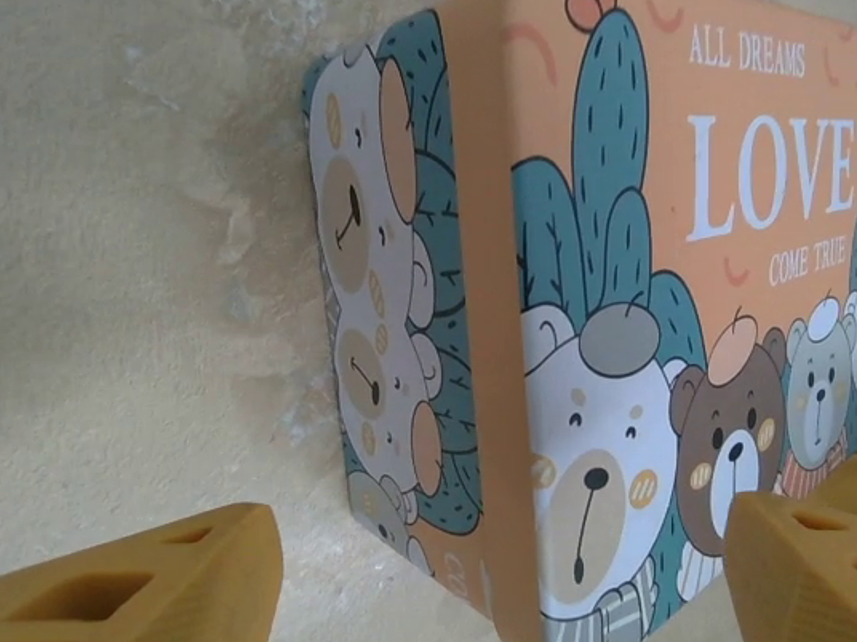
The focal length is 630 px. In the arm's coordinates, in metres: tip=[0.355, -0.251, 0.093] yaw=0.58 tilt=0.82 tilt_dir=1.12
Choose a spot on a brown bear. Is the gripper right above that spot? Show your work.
Brown bear: pixel (729, 404)
Where the gripper would land: (285, 423)
Error right in the image ≈ 0.071 m
Error up in the image ≈ 0.007 m
Image right, in the arm's axes = (cos(yaw), sin(yaw)) = (cos(0.58), sin(0.58)) = (0.836, 0.548)
Image up, in the arm's axes = (-sin(yaw), cos(yaw)) = (-0.548, 0.836)
Move = error right · image right + error up · image up = 0.071 · (0.836, 0.548) + 0.007 · (-0.548, 0.836) = (0.056, 0.045) m
New position = tip + move = (0.355, -0.251) + (0.056, 0.045) = (0.411, -0.206) m
Distance to move = √(0.056² + 0.045²) = 0.072 m
Lined up (within 0.02 m)? 0.072 ≥ 0.02, so no
